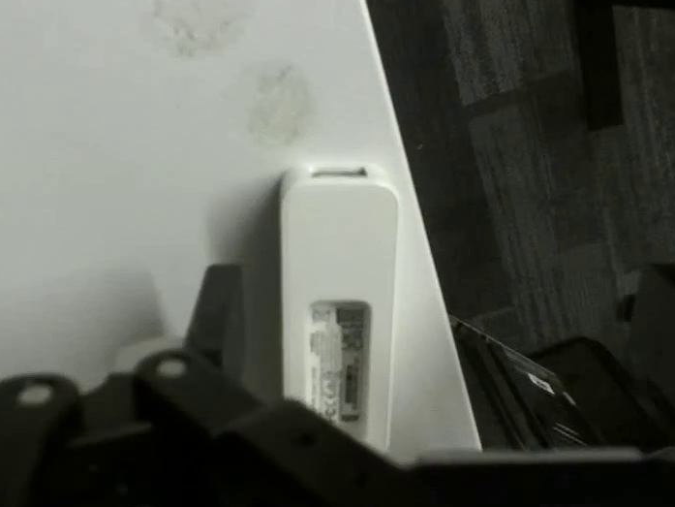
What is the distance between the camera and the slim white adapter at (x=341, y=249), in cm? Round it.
16 cm
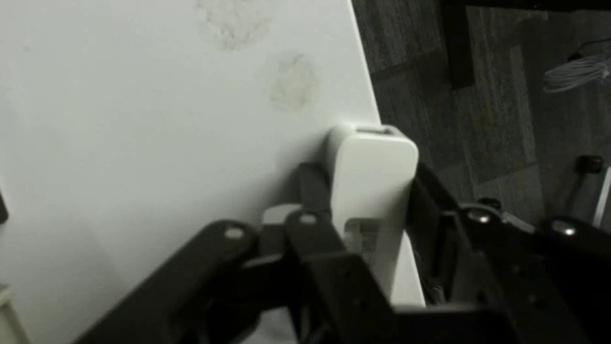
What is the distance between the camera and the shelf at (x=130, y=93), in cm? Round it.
16 cm
